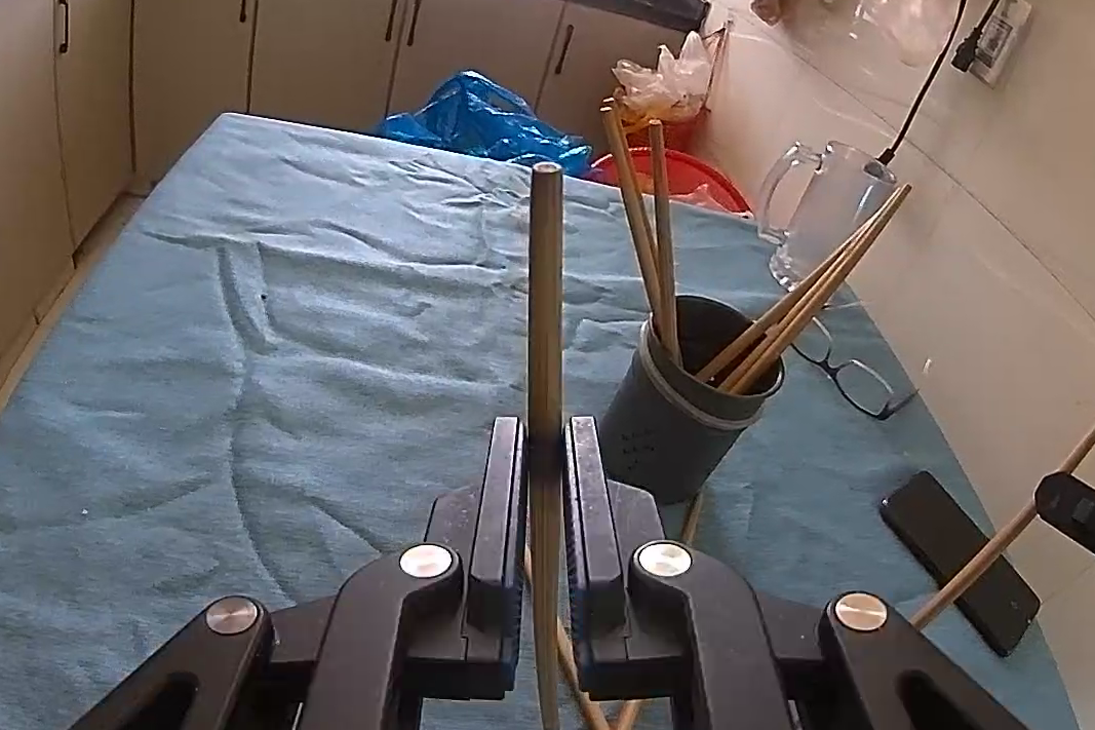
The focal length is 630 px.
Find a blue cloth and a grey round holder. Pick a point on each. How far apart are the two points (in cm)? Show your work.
Blue cloth: at (296, 350), depth ≈ 37.2 cm
Grey round holder: at (666, 429), depth ≈ 32.3 cm
Gap across the image ≈ 22.3 cm
Depth gap = 37.2 - 32.3 = 4.9 cm
Straight-line distance = √(gap across the image² + depth gap²) = √(22.3² + 4.9²) = 22.8 cm
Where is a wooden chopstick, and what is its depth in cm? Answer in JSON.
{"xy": [666, 248], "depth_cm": 30.0}
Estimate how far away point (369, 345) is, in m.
0.394
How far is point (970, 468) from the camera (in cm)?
57.0
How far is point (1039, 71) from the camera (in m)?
0.527
